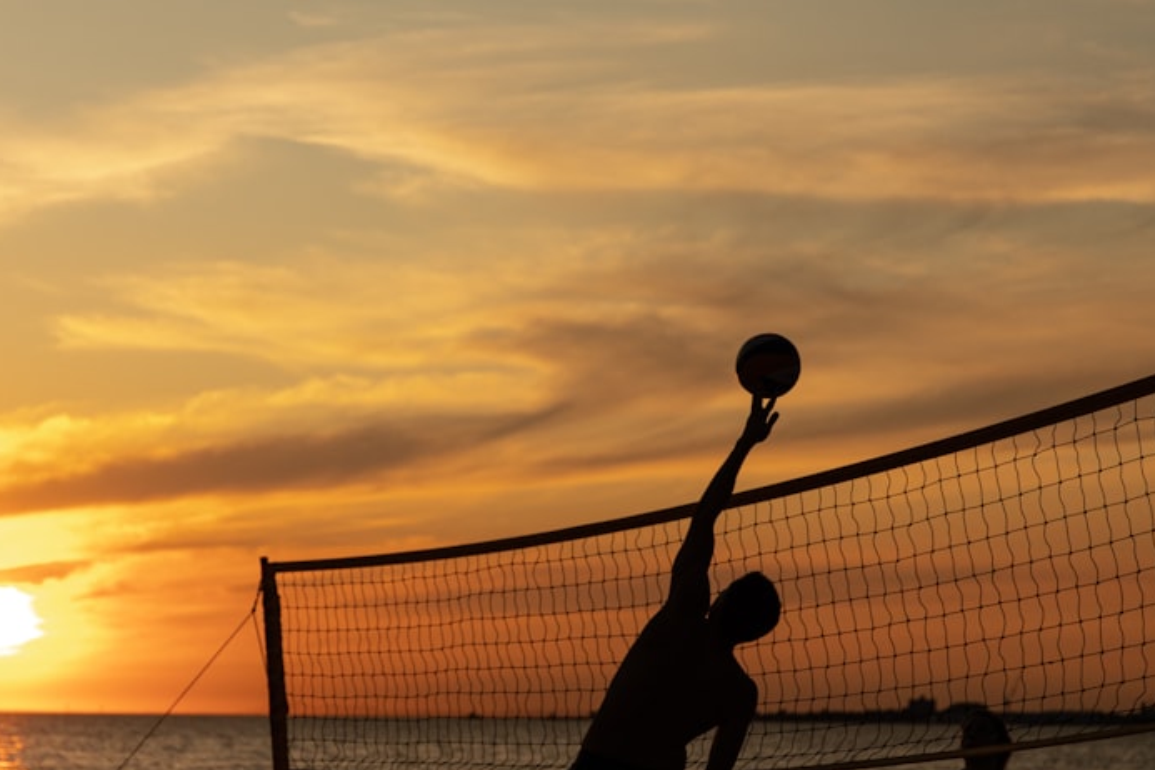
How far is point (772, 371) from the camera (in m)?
7.492
